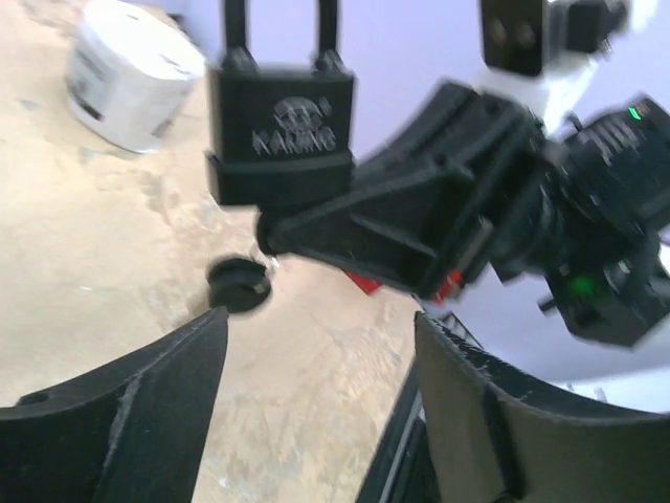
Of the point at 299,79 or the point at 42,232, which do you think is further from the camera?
the point at 42,232

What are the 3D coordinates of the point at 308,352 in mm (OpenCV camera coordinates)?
(-39, 115, 480)

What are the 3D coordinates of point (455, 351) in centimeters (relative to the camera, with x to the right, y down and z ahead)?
(2.9, 2.5, 10.3)

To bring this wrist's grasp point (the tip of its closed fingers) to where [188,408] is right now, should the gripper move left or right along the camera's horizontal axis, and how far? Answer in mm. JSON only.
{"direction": "left", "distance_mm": 34}

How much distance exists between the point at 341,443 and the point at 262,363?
4.88 inches

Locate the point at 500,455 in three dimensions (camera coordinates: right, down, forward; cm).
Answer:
(2.8, 3.5, 7.1)

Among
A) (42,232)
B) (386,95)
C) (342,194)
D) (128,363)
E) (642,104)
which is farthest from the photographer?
(386,95)

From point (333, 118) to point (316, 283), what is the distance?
16.49 inches

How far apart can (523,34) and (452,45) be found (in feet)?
1.51

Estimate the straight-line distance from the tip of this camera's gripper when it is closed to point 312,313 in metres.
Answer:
0.38

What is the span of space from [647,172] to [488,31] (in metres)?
0.11

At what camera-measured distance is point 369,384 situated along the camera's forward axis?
521 millimetres

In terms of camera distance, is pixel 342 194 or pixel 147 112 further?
pixel 147 112

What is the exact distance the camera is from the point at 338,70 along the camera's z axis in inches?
5.74

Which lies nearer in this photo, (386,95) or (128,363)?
(128,363)

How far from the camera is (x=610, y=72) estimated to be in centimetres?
52.0

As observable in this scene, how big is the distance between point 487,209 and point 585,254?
10.5 centimetres

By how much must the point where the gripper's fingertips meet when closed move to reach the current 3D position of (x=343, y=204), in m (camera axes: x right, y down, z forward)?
(0.009, -0.046, 0.025)

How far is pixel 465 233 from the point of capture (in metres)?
0.19

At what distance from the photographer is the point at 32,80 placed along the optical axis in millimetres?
430

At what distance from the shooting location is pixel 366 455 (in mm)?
454

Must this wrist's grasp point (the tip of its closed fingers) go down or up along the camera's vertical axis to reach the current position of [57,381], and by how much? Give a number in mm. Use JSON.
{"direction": "down", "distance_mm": 70}

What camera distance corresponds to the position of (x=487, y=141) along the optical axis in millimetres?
177

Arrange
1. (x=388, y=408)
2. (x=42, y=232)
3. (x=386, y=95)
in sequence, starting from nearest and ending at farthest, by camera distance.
(x=42, y=232) → (x=388, y=408) → (x=386, y=95)

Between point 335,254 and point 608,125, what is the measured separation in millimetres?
172

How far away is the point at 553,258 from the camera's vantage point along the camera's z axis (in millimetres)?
249

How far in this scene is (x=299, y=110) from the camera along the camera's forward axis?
5.64 inches
